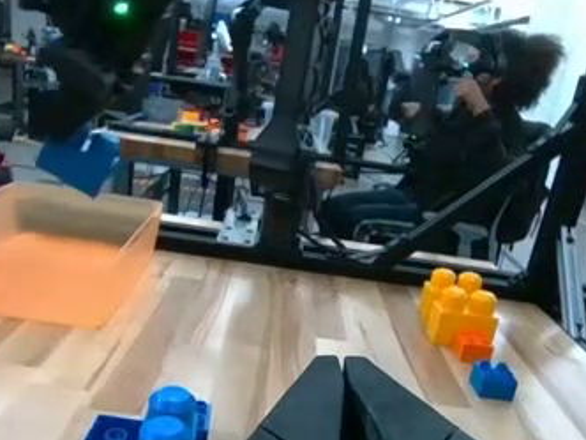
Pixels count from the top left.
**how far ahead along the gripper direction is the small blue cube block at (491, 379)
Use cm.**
35.6 cm

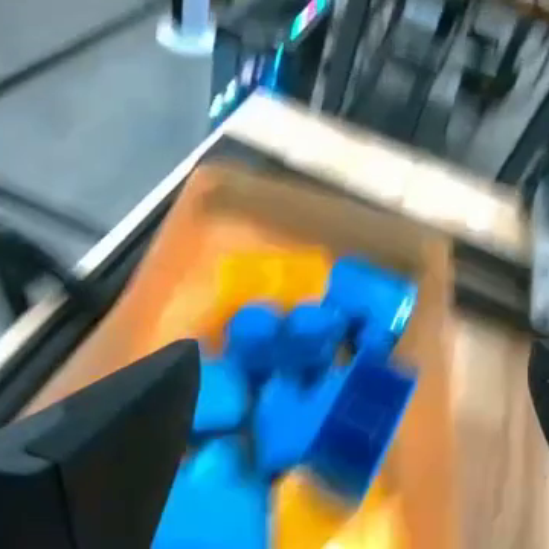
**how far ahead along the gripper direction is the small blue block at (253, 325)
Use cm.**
15.0 cm

